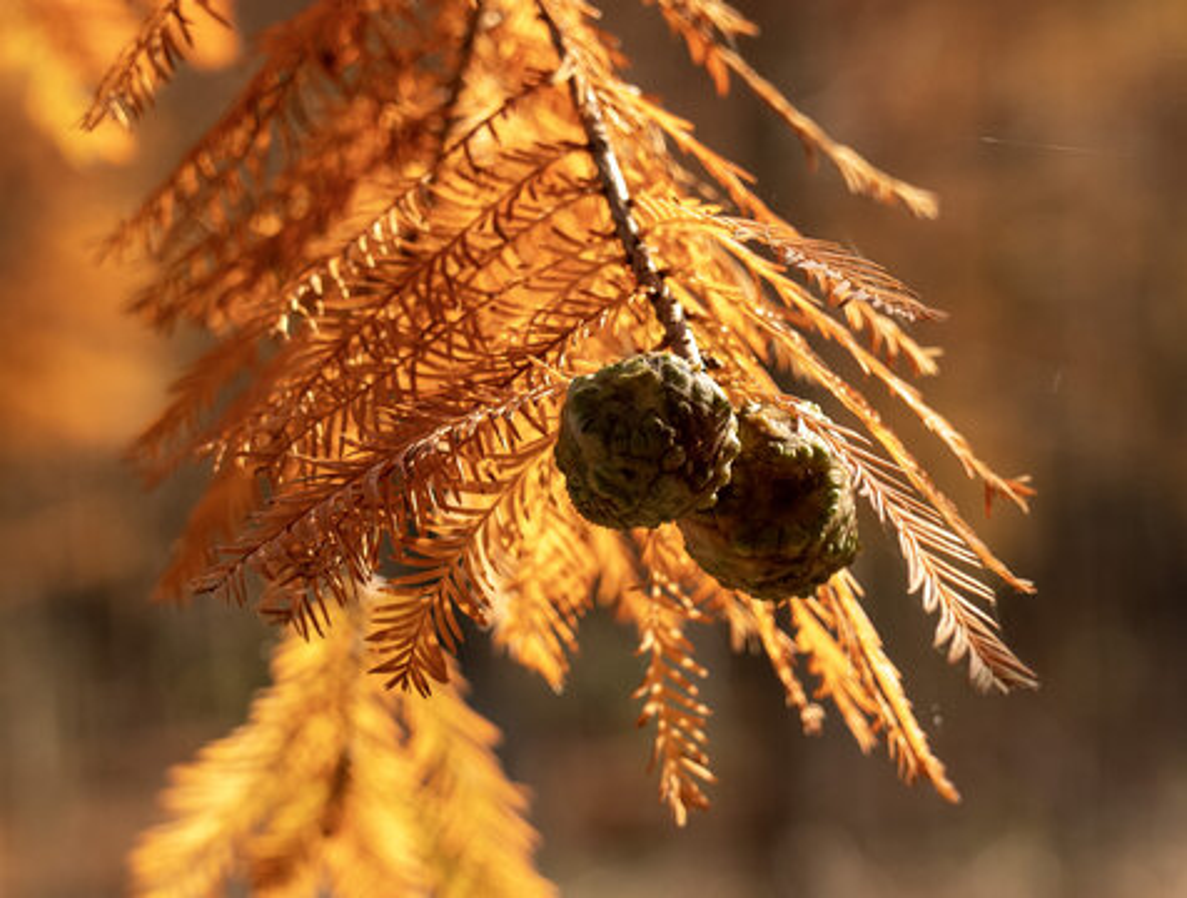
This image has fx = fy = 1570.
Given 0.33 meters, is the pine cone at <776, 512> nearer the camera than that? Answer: Yes.
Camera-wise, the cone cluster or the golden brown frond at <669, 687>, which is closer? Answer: The cone cluster.
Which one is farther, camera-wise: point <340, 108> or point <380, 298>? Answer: Point <340, 108>.
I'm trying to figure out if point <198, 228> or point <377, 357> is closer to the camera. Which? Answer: Point <377, 357>.
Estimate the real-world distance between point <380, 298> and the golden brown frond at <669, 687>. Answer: 0.078 meters.
